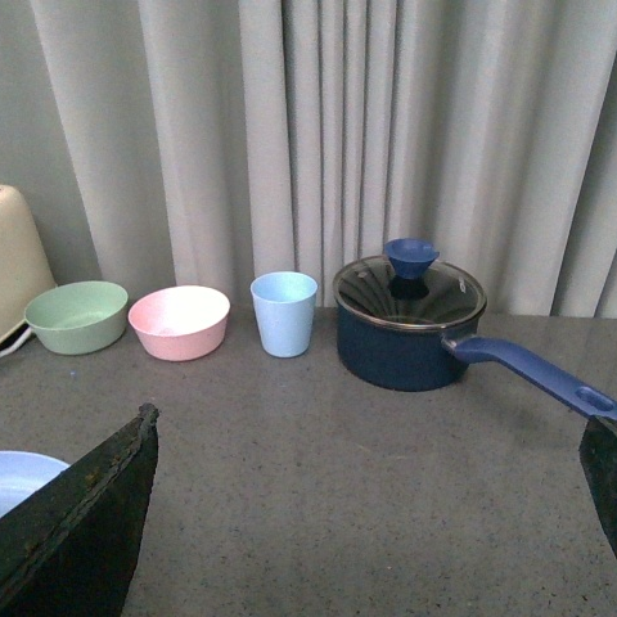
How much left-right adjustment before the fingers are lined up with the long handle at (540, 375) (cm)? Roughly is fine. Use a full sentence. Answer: To line the gripper up with the long handle at (540, 375), it needs to move 17 cm to the right.
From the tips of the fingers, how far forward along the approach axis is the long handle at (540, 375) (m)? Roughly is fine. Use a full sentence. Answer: Along the gripper's pointing direction, the long handle at (540, 375) lies ahead of the fingertips by 0.26 m.
